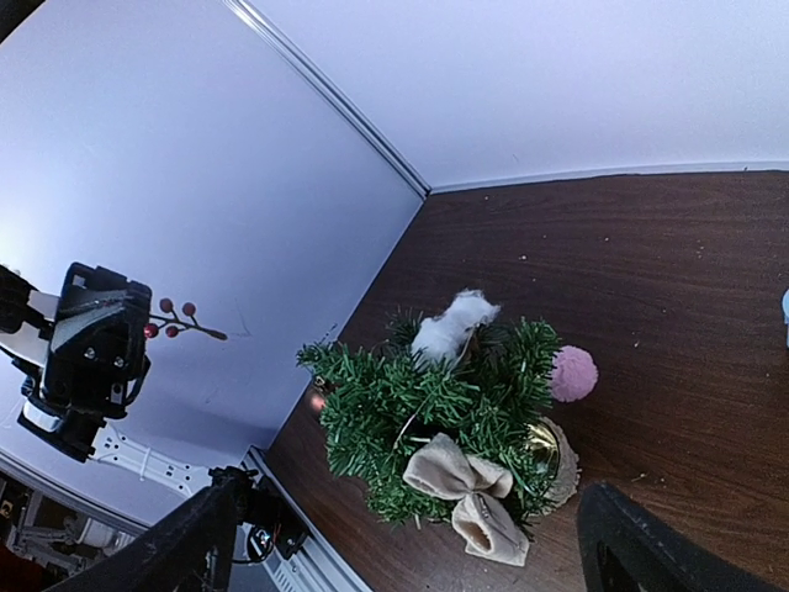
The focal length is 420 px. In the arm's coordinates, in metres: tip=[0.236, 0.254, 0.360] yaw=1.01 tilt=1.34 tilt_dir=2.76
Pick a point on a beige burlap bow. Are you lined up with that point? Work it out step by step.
Beige burlap bow: pixel (439, 469)
Where the gripper would land if lowered straight down: (649, 581)
Offset right in the image ≈ -0.073 m
Offset up in the image ≈ 0.081 m
Image right, in the arm's axes = (cos(yaw), sin(yaw)) = (cos(1.01), sin(1.01)) = (0.532, 0.847)
Image up, in the arm's axes = (-sin(yaw), cos(yaw)) = (-0.847, 0.532)
Move = offset right × image right + offset up × image up = -0.073 × (0.532, 0.847) + 0.081 × (-0.847, 0.532) = (-0.107, -0.019) m
Goal = tip + move = (0.236, 0.254) + (-0.107, -0.019) = (0.129, 0.235) m
Length of the move = √((-0.107)² + (-0.019)²) = 0.109 m
Lined up (within 0.02 m)? 0.109 ≥ 0.02, so no
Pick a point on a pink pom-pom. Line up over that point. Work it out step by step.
Pink pom-pom: pixel (573, 376)
Where the gripper would land if lowered straight down: (649, 581)
Offset right in the image ≈ -0.004 m
Offset up in the image ≈ 0.208 m
Image right, in the arm's axes = (cos(yaw), sin(yaw)) = (cos(1.01), sin(1.01)) = (0.532, 0.847)
Image up, in the arm's axes = (-sin(yaw), cos(yaw)) = (-0.847, 0.532)
Move = offset right × image right + offset up × image up = -0.004 × (0.532, 0.847) + 0.208 × (-0.847, 0.532) = (-0.178, 0.107) m
Goal = tip + move = (0.236, 0.254) + (-0.178, 0.107) = (0.058, 0.361) m
Length of the move = √((-0.178)² + 0.107²) = 0.208 m
Lined up before moving (within 0.02 m)? 0.208 ≥ 0.02, so no
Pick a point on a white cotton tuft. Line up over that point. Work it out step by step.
White cotton tuft: pixel (441, 336)
Where the gripper would land if lowered straight down: (649, 581)
Offset right in the image ≈ -0.041 m
Offset up in the image ≈ 0.154 m
Image right, in the arm's axes = (cos(yaw), sin(yaw)) = (cos(1.01), sin(1.01)) = (0.532, 0.847)
Image up, in the arm's axes = (-sin(yaw), cos(yaw)) = (-0.847, 0.532)
Move = offset right × image right + offset up × image up = -0.041 × (0.532, 0.847) + 0.154 × (-0.847, 0.532) = (-0.152, 0.047) m
Goal = tip + move = (0.236, 0.254) + (-0.152, 0.047) = (0.084, 0.301) m
Length of the move = √((-0.152)² + 0.047²) = 0.159 m
Lined up before moving (within 0.02 m)? 0.159 ≥ 0.02, so no
